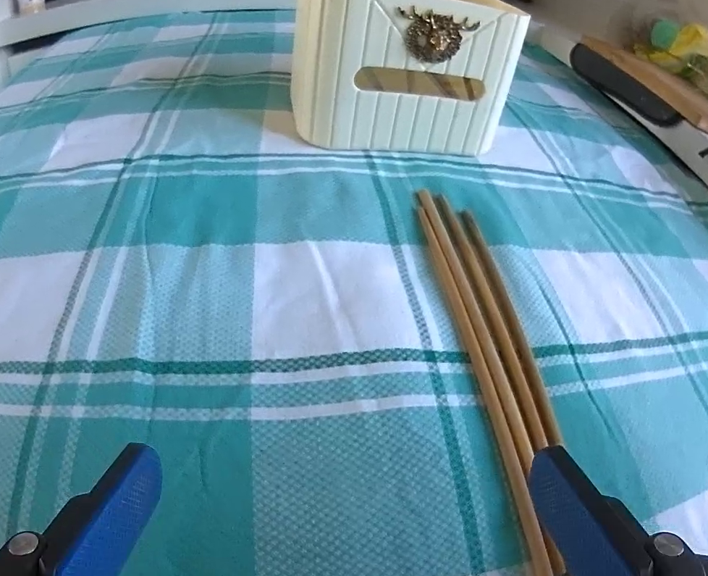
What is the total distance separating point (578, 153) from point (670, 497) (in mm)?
336

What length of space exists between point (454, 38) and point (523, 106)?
0.227 metres

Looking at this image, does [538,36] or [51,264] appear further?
[538,36]

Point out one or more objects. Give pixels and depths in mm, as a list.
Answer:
- cream ribbed utensil holder [405, 66]: 279 mm
- teal checked tablecloth [174, 291]: 207 mm

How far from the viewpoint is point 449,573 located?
0.431ft

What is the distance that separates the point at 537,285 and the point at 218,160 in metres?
0.223

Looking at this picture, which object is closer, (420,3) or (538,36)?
(420,3)

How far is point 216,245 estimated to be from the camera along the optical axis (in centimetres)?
23.4

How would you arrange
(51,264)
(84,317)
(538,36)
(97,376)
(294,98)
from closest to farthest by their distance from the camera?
(97,376) < (84,317) < (51,264) < (294,98) < (538,36)

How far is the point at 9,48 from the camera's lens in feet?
1.824

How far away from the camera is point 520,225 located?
0.286m

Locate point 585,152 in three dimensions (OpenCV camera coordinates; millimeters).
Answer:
(232, -140, 395)

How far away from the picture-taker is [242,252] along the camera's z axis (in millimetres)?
231

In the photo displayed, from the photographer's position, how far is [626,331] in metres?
0.231

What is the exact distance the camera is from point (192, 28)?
55.3cm

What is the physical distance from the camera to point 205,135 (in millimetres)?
317

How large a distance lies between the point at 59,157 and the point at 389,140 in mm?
258

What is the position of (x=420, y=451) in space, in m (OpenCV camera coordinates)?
(0.026, 0.063, 0.165)
